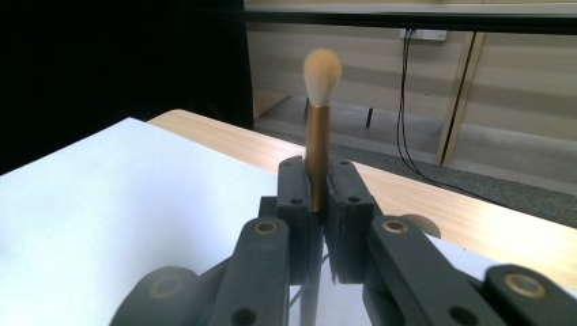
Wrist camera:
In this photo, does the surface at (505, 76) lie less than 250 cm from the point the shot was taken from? yes
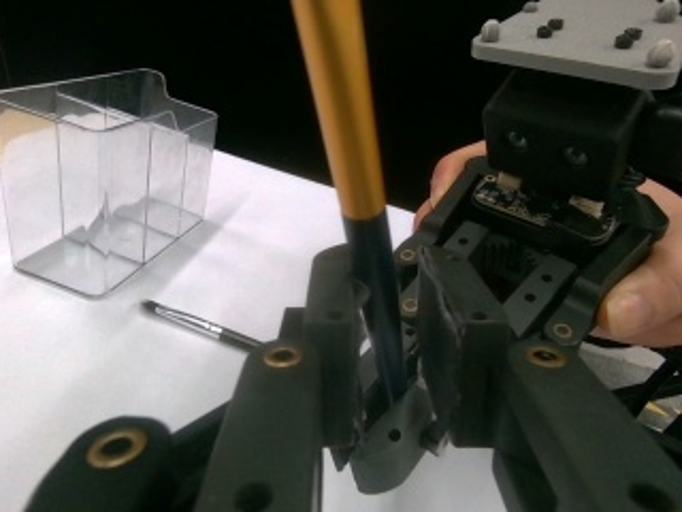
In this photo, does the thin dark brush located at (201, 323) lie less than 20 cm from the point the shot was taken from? no
